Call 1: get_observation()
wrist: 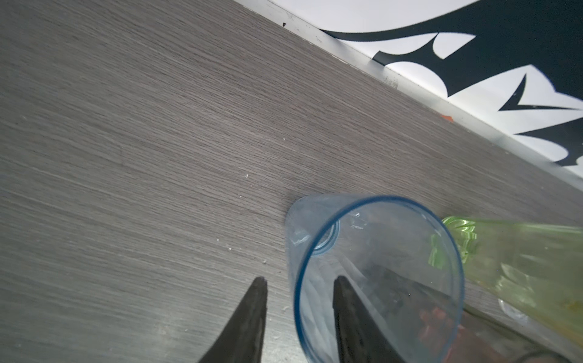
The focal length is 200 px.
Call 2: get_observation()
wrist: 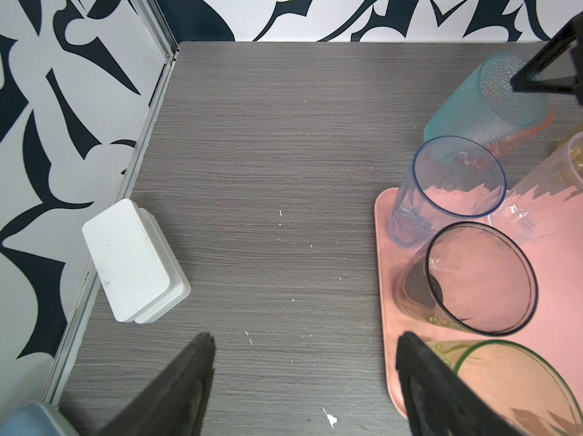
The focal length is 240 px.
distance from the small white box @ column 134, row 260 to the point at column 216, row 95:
12.6 in.
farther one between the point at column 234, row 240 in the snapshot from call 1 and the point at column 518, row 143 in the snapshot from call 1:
The point at column 518, row 143 in the snapshot from call 1.
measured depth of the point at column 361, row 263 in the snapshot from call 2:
13.3 in.
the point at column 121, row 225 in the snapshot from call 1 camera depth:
7.6 in.
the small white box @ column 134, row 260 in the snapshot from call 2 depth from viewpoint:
12.1 in.
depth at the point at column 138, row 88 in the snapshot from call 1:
7.8 in.
